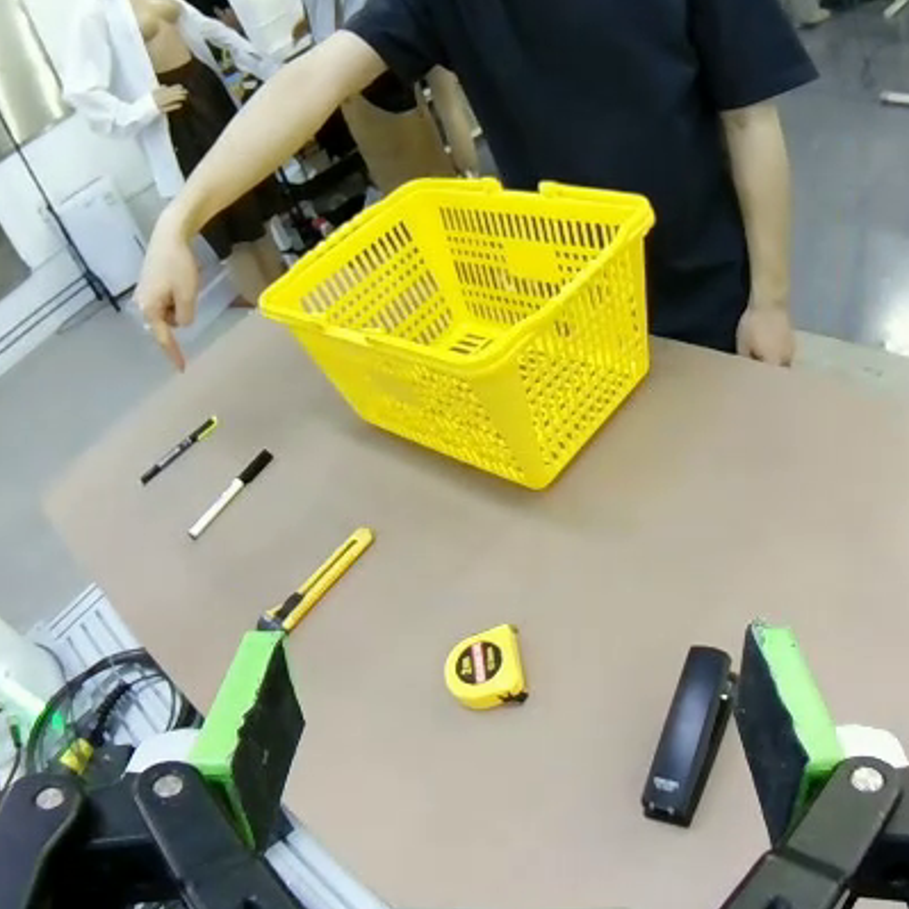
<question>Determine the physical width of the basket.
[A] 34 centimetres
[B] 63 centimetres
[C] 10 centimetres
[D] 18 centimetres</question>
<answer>[A]</answer>
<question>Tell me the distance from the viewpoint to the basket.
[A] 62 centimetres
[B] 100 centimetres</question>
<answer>[B]</answer>
